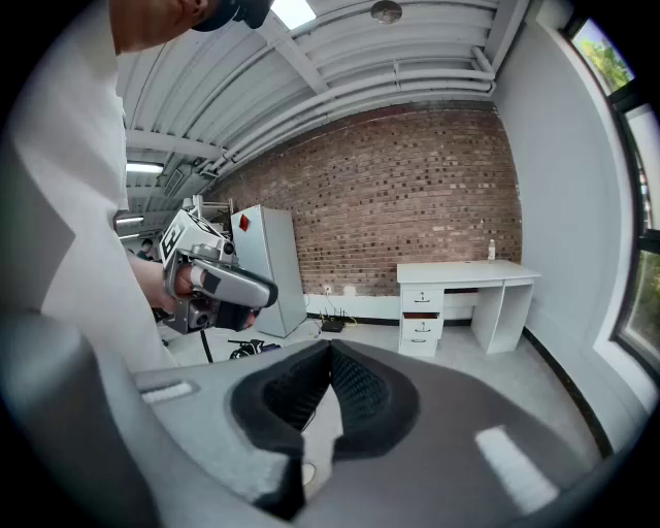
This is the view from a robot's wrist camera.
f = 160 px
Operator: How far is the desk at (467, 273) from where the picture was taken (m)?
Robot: 0.98 m.
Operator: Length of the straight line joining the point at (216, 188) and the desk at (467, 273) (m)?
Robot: 4.10 m.
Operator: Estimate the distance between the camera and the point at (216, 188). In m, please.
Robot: 2.58 m.
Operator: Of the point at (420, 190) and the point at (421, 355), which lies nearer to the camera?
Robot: The point at (421, 355).
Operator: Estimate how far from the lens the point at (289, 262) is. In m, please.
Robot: 1.87 m.
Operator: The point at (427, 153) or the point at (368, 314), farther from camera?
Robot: The point at (368, 314).
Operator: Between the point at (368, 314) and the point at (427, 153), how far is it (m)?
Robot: 1.95 m.
